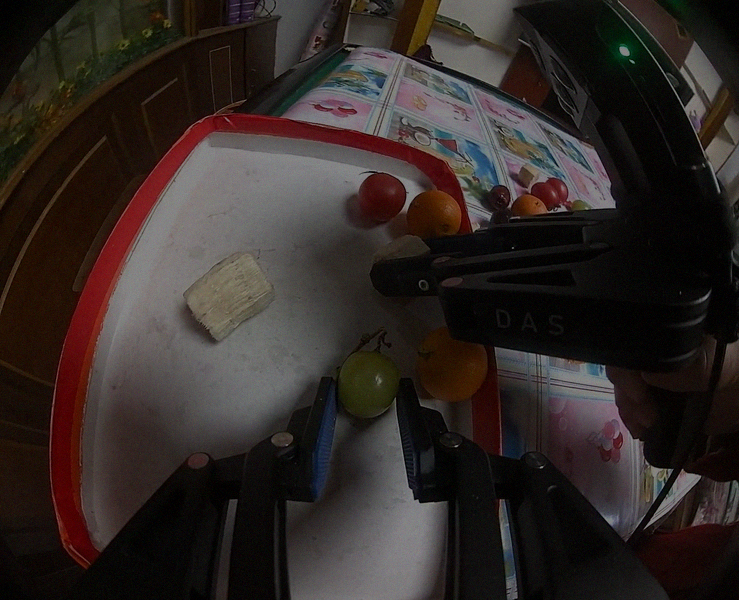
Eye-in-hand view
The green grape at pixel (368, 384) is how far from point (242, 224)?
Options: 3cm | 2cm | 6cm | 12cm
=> 12cm
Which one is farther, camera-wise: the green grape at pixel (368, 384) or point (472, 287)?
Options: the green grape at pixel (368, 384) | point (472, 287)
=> the green grape at pixel (368, 384)
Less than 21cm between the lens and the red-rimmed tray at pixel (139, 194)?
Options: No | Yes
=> Yes
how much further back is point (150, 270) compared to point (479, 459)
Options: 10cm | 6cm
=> 6cm
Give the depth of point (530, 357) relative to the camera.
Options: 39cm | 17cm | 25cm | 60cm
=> 17cm
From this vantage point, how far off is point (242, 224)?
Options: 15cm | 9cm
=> 15cm
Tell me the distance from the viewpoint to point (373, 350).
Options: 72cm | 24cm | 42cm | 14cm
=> 14cm
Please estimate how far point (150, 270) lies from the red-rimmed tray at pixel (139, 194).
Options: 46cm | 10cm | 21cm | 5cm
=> 5cm
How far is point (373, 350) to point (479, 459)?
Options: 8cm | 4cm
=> 8cm
